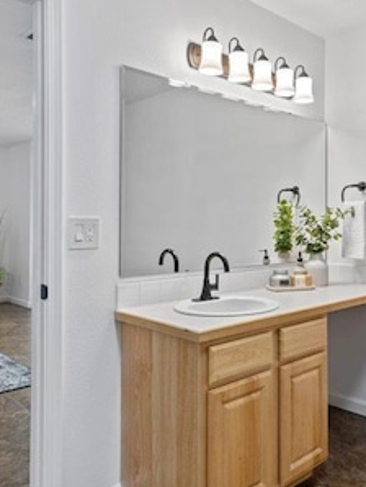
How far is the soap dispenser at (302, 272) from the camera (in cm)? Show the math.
Edges: (300, 251), (300, 288)
Physical size ≈ 20.3 cm
Size in pixels = 288 − 251 = 37 px
Focal length ≈ 480 px
Distance from the camera = focal length × physical size / size in pixels = 480 × 20.3 / 37 = 263.4 cm
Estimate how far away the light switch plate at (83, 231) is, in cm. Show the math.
Edges: (66, 233), (100, 233)
Physical size ≈ 13.1 cm
Size in pixels = 100 − 66 = 34 px
Distance from the camera = focal length × physical size / size in pixels = 480 × 13.1 / 34 = 184.9 cm
